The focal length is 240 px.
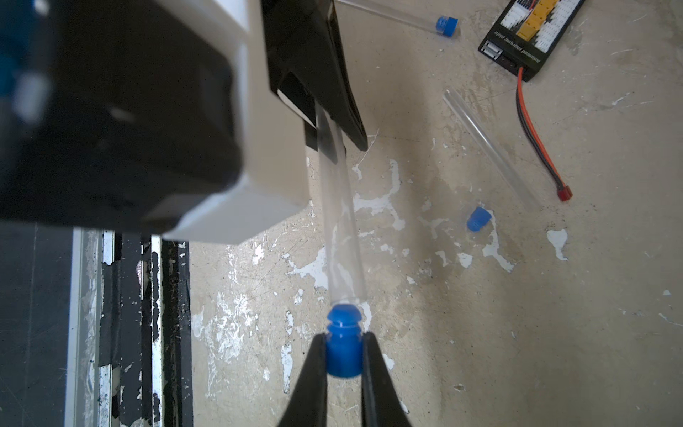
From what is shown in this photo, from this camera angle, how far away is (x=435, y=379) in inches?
8.86

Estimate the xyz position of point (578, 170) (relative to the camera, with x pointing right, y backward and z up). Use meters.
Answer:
(0.255, -0.255, 0.042)

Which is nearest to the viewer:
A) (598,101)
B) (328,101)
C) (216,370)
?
(328,101)

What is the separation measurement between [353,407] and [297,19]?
0.893ft

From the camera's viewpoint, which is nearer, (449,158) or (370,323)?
(370,323)

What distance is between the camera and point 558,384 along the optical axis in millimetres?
223

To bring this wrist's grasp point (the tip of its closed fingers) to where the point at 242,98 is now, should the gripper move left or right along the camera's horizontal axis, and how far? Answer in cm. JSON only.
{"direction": "left", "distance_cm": 2.0}

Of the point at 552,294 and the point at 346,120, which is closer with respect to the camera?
the point at 346,120

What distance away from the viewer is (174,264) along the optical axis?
253 millimetres

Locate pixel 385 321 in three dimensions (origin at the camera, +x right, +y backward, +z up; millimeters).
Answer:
(45, -234, -99)

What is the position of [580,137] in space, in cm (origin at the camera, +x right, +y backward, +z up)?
(26.2, -26.1, 7.6)

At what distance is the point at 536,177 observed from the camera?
255 millimetres

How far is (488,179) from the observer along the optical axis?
255mm

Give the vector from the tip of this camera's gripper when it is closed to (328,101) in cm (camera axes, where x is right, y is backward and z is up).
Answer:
(-0.6, -2.2, 10.1)

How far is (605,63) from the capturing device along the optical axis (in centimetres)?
27.4

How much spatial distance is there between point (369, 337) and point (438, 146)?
0.738 feet

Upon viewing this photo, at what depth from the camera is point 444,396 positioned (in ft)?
0.731

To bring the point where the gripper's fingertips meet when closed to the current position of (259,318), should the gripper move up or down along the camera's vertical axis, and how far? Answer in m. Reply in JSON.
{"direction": "down", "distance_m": 0.047}

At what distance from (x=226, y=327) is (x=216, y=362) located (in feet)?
0.099

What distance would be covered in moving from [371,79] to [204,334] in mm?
307

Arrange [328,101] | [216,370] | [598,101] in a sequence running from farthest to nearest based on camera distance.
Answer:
[598,101]
[216,370]
[328,101]

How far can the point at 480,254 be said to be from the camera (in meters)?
0.243

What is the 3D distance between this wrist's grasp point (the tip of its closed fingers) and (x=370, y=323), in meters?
0.150

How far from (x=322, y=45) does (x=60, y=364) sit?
35.1cm

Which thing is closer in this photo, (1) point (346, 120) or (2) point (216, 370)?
(1) point (346, 120)

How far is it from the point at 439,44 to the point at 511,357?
319 millimetres

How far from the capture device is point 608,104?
0.267m
